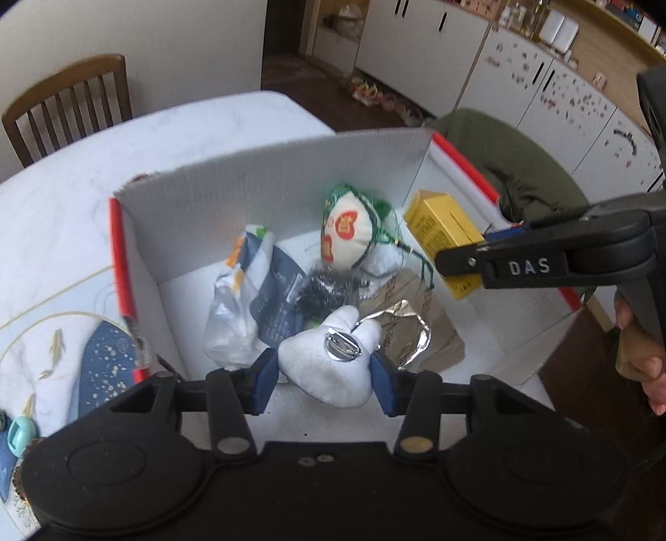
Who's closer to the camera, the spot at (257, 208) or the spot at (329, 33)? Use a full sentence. Between the spot at (257, 208) and the spot at (329, 33), the one closer to the camera is the spot at (257, 208).
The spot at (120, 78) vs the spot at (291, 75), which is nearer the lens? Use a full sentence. In the depth comparison of the spot at (120, 78) and the spot at (291, 75), the closer one is the spot at (120, 78).
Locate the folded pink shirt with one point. I can't spot any folded pink shirt.
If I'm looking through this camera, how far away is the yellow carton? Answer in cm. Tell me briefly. The yellow carton sits 20 centimeters from the camera.
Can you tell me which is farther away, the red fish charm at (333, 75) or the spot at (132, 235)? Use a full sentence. No red fish charm in view, so I can't say.
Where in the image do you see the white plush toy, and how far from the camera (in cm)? (329, 366), 14 centimeters
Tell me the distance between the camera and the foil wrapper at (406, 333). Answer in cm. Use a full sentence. The picture puts the foil wrapper at (406, 333) at a depth of 22 centimeters.
